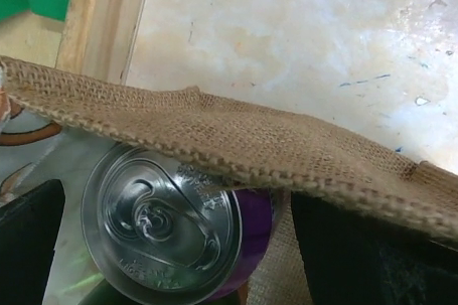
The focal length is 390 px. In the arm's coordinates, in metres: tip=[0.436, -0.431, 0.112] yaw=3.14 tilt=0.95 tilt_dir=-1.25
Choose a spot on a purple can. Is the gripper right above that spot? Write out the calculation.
Purple can: at (177, 241)
Spot straight below the gripper: (177, 192)
Gap right in the image ≈ 0.013 m
Gap up in the image ≈ -0.011 m
Image right, in the arm's axes = (cos(yaw), sin(yaw)) = (cos(3.14), sin(3.14)) = (-1.000, 0.002)
Image up, in the arm's axes = (-sin(yaw), cos(yaw)) = (-0.002, -1.000)
Move = gap right · image right + gap up · image up = 0.013 · (-1.000, 0.002) + (-0.011) · (-0.002, -1.000) = (-0.013, 0.011) m
Goal = tip + move = (0.436, -0.431) + (-0.013, 0.011) = (0.423, -0.420) m
Distance to move = √((-0.013)² + 0.011²) = 0.017 m
Lined up (within 0.02 m)? 0.017 < 0.02, so yes
